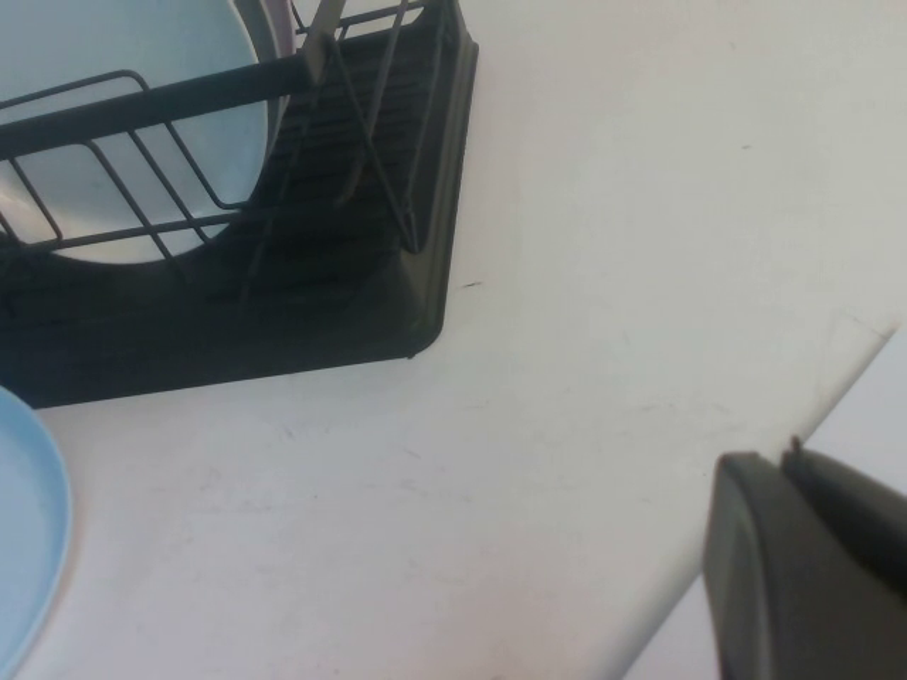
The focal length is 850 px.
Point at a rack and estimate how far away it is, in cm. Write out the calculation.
Location: (322, 275)
Edge pixels: (219, 73), (261, 376)
Span in the image = √((261 - 219)² + (376 - 73)²) = 306 px
Actual span ≈ 12.6 cm
Depth = focal length × actual span / span in the image = 850 × 12.6 / 306 = 35.0 cm
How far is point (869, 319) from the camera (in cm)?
30.7
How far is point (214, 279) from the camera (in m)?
0.378
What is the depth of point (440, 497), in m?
0.298
